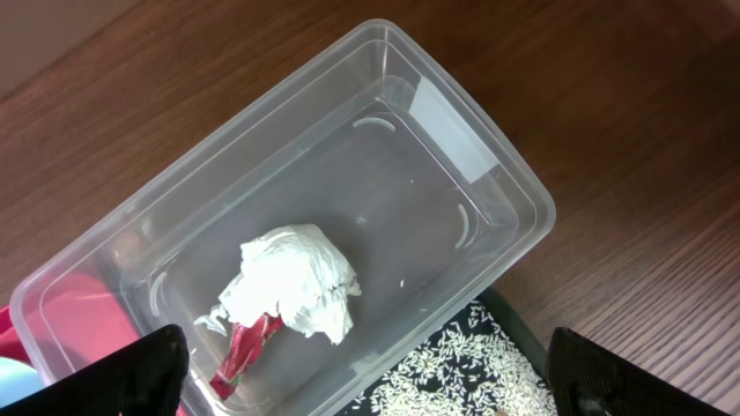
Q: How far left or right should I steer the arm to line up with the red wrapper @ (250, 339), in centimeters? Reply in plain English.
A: Laterally, the red wrapper @ (250, 339) lies away from the gripper tips by 9.5 cm left.
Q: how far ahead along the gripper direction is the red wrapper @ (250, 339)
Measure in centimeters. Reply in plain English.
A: In the gripper's forward direction, the gap from the tips to the red wrapper @ (250, 339) measures 15.7 cm.
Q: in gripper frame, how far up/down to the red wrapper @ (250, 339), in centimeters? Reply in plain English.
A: The up/down offset of the red wrapper @ (250, 339) from the tool axis, in the gripper's frame, is 15.1 cm down.
